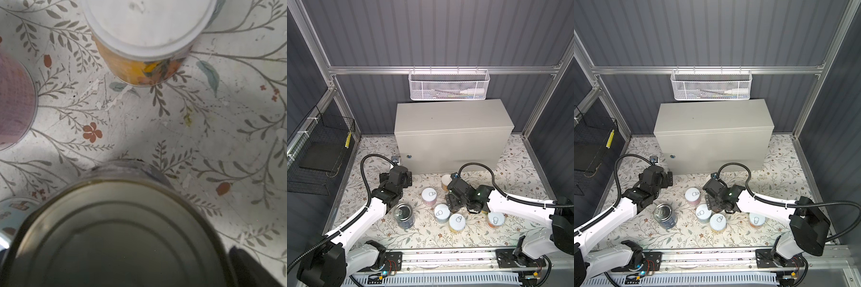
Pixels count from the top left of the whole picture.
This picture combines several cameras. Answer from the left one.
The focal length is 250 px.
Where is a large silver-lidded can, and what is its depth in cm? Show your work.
Position in the image: (115, 270)
Opposite edges: (5, 256), (227, 256)
Size in the image = 227 - 5 = 222 px
Physical size ≈ 6.5 cm
Depth = focal length · physical size / size in the image = 250 · 6.5 / 222 = 7.3 cm
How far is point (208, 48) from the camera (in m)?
0.187
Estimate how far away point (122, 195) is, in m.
0.074
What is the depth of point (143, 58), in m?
0.120
